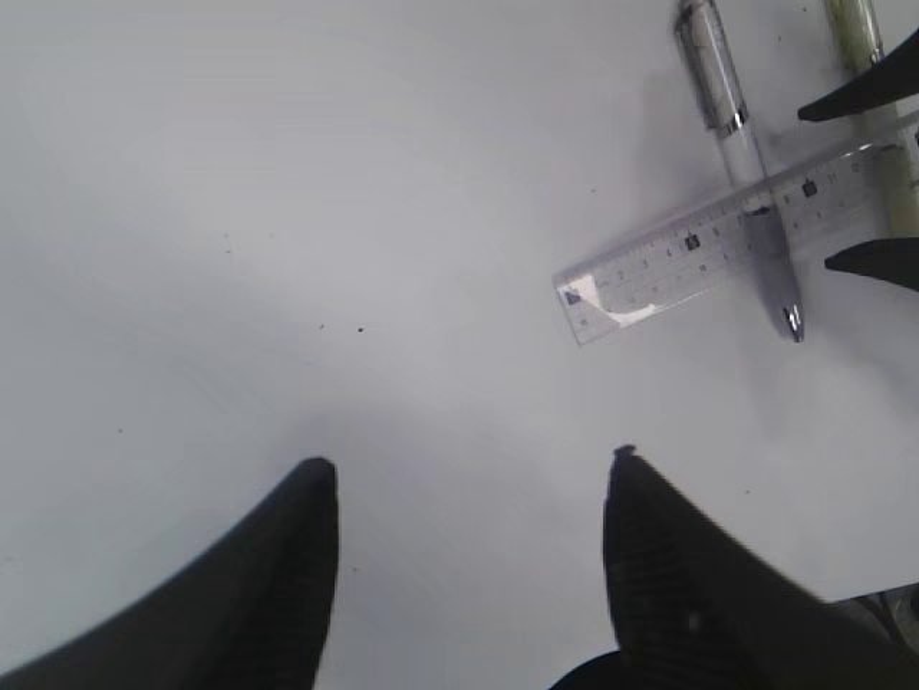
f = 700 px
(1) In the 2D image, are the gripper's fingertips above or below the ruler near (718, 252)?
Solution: Below.
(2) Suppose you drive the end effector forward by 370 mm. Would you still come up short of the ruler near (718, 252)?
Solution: No.
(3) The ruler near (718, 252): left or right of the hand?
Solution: Right.
